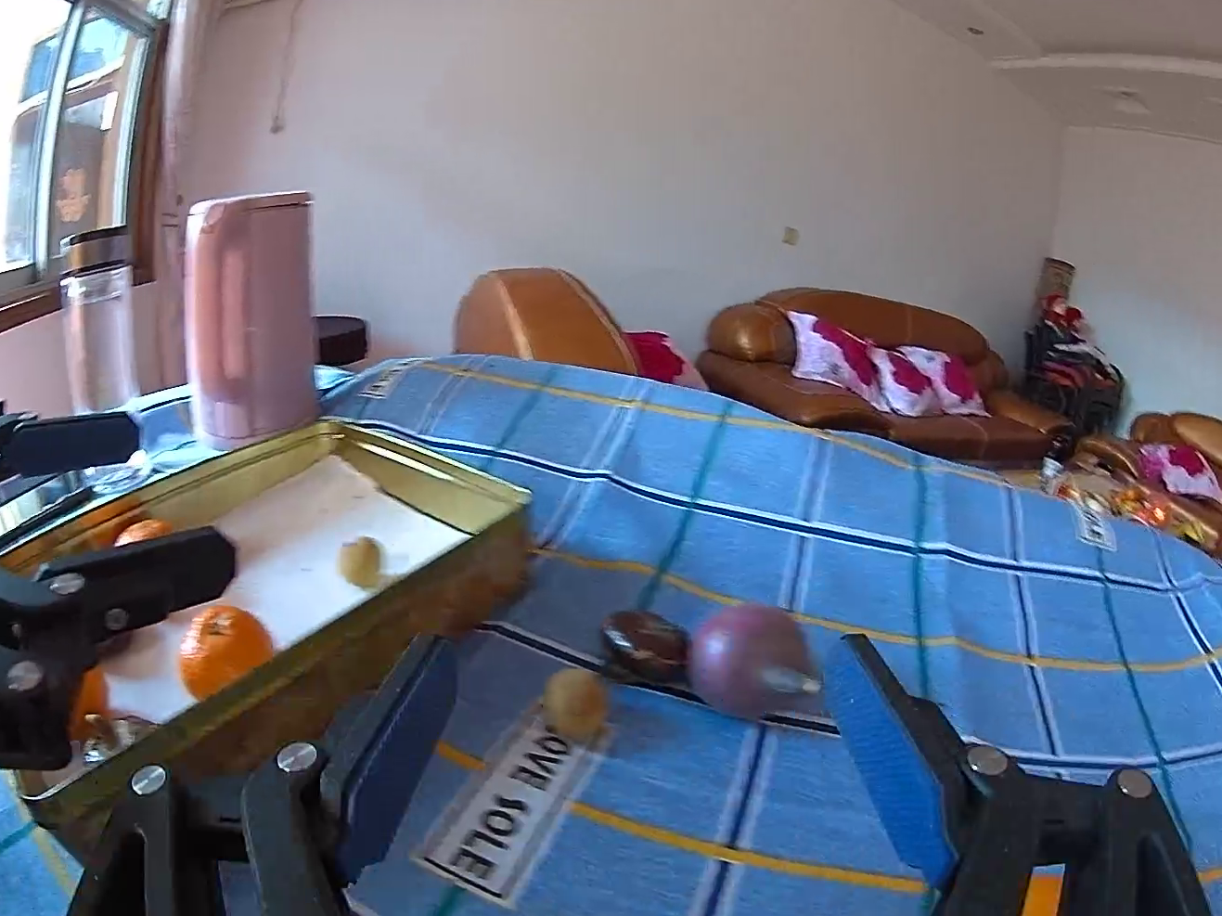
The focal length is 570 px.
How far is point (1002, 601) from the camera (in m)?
0.30
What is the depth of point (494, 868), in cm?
15.3
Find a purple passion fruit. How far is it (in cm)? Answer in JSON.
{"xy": [750, 659], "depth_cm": 21.4}
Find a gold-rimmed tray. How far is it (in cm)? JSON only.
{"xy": [428, 465], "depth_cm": 33.1}
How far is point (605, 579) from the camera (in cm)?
31.3
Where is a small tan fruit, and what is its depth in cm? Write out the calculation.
Pixel: (573, 699)
Opposite edges: (543, 694), (608, 714)
Span in pixels = sqrt((608 - 543)^2 + (714 - 694)^2) = 68 px
Physical span ≈ 2.7 cm
Distance = focal length * physical span / span in pixels = 570 * 2.7 / 68 = 22.6 cm
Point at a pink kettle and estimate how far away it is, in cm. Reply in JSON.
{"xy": [252, 317], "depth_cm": 38.3}
